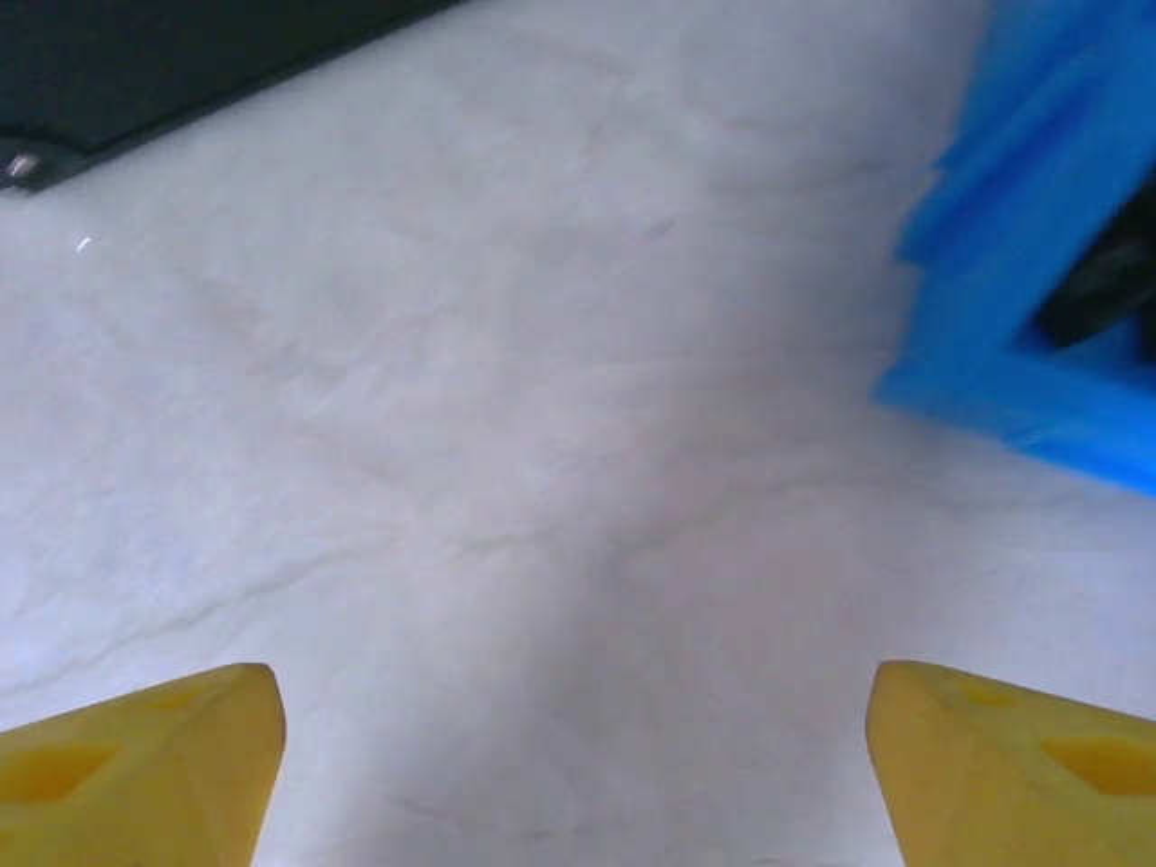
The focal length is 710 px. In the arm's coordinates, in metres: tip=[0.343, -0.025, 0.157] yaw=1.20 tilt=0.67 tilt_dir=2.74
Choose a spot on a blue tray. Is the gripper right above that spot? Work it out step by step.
Blue tray: pixel (1012, 362)
Spot straight below the gripper: (561, 637)
Error right in the image ~ 0.114 m
Error up in the image ~ 0.070 m
Image right, in the arm's axes = (cos(yaw), sin(yaw)) = (cos(1.20), sin(1.20)) = (0.362, 0.932)
Image up, in the arm's axes = (-sin(yaw), cos(yaw)) = (-0.932, 0.362)
Move = error right * image right + error up * image up = 0.114 * (0.362, 0.932) + 0.070 * (-0.932, 0.362) = (-0.024, 0.132) m
Target = tip + move = (0.343, -0.025) + (-0.024, 0.132) = (0.319, 0.107) m
Distance to move = sqrt((-0.024)**2 + 0.132**2) = 0.134 m
Lined up (within 0.02 m)? 0.134 >= 0.02, so no
